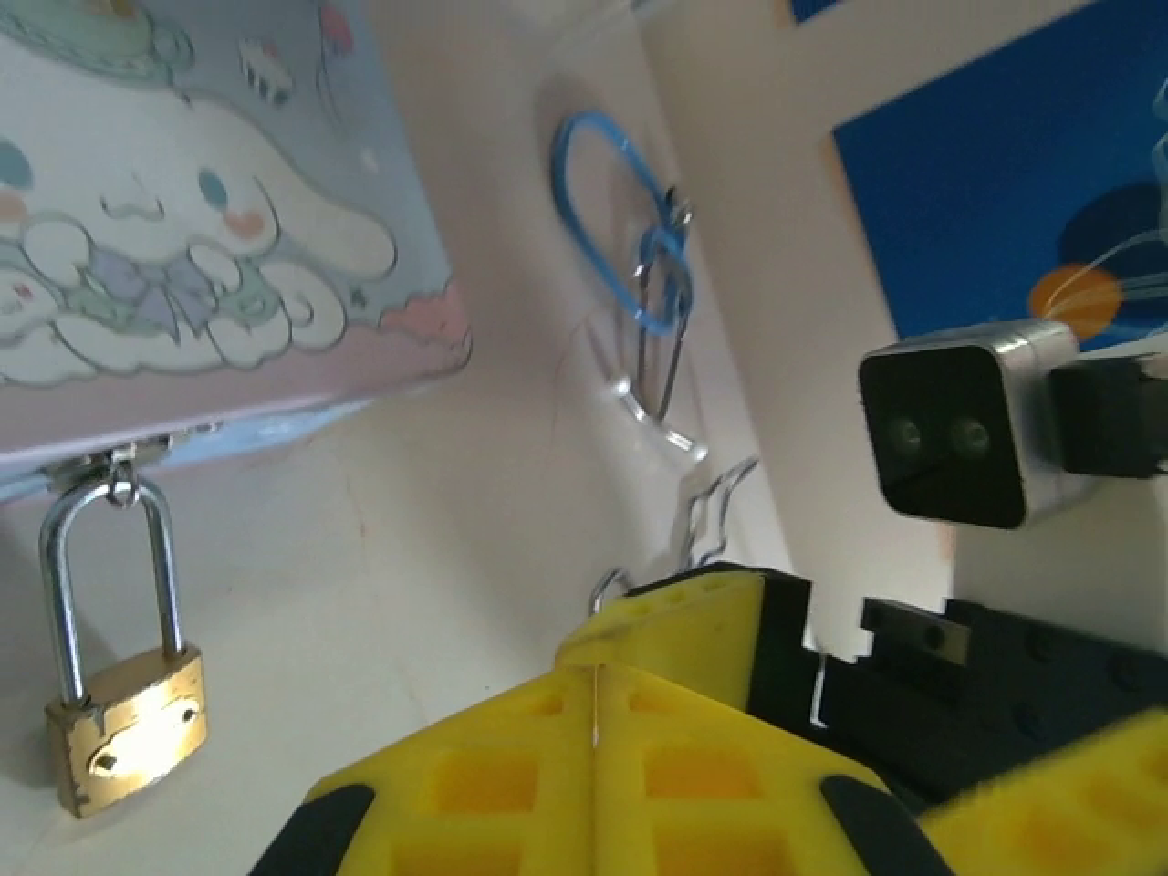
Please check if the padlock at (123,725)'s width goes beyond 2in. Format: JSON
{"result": false}

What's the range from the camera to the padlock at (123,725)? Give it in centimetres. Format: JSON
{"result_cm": 15.0}

